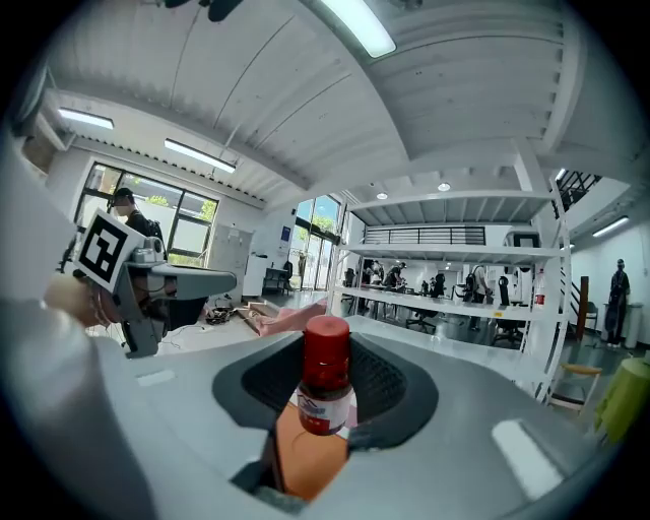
Question: Need depth of point column 387, row 167 from the camera. I need it in meters.
Answer: 1.84 meters

Question: Need depth of point column 310, row 266 from the camera. I need it in meters.
Answer: 5.72 meters

Question: Need depth of point column 369, row 168 from the camera. I need it in meters.
Answer: 2.02 meters

Question: Need depth of point column 233, row 222 from the camera. I need it in meters.
Answer: 3.52 meters

Question: Need depth of point column 390, row 120 from the camera. I need it in meters.
Answer: 1.11 meters

Question: Need depth of point column 306, row 223 from the camera. I need it in meters.
Answer: 5.44 meters

Question: What is the distance between the camera and point column 448, row 181 in meters?
Answer: 4.38 meters

